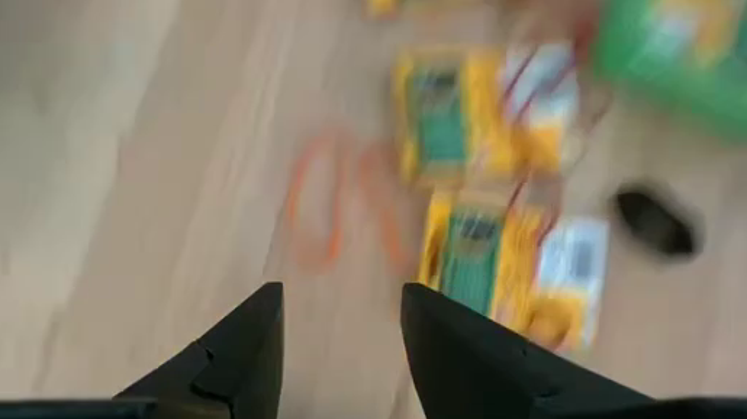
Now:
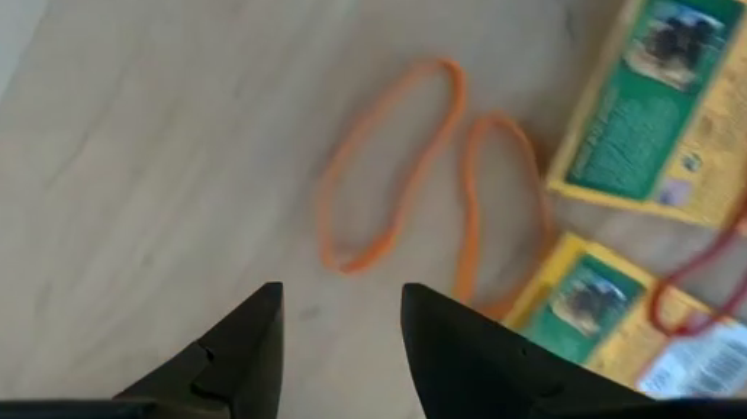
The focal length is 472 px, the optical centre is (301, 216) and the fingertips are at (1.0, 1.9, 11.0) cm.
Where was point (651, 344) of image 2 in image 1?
[530, 249]
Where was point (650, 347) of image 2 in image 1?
[530, 251]
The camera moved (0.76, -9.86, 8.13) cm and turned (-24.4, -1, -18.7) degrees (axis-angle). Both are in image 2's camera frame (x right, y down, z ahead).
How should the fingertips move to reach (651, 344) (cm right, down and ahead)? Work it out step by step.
In image 1: (530, 249)
Lens distortion: small
Without the rotation = (530, 249) rotated by (24.4, 1, 18.7) degrees = (557, 123)
Parallax in y = 123 − 344 = -221 px
Pixels from centre = 123 − 216 = -93 px
Depth = (focal length × move down − pixels from centre × move ahead) / parallax = (472 × (-9.86) − (-93) × 8.13) / (-221) = (-4653.92 − (-756.09)) / (-221) = -3897.83 / (-221) = 17.6 cm
Right of the camera ≈ 13.3 cm
Down from the camera ≈ 4.8 cm
Offset = (right, down, depth) − fingertips = (13.3, 4.8, 17.6) − (1.0, 1.9, 11.0) = (12.3, 2.9, 6.6) cm
Between the fingers? no
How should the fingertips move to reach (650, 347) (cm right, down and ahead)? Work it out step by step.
In image 1: (530, 251)
Lens distortion: small
Without the rotation = (530, 251) rotated by (24.4, 1, 18.7) degrees = (556, 125)
Parallax in y = 125 − 347 = -222 px
Pixels from centre = 125 − 216 = -91 px
Depth = (focal length × move down − pixels from centre × move ahead) / parallax = (472 × (-9.86) − (-91) × 8.13) / (-222) = (-4653.92 − (-739.83)) / (-222) = -3914.09 / (-222) = 17.6 cm
Right of the camera ≈ 13.2 cm
Down from the camera ≈ 4.9 cm
Offset = (right, down, depth) − fingertips = (13.2, 4.9, 17.6) − (1.0, 1.9, 11.0) = (12.2, 3.0, 6.6) cm
Between the fingers? no
